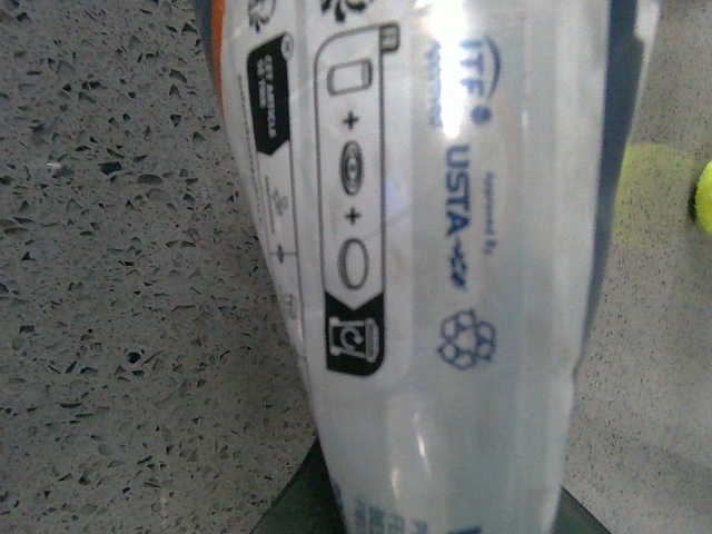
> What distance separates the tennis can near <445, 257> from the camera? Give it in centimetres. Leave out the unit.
5.1
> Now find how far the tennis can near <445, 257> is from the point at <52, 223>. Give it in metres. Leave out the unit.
0.084
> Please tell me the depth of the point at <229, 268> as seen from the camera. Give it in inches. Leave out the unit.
4.4
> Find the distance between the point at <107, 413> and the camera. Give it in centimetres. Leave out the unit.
10.0
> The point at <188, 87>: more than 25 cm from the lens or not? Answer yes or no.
No.
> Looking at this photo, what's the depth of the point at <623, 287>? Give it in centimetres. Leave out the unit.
22.4
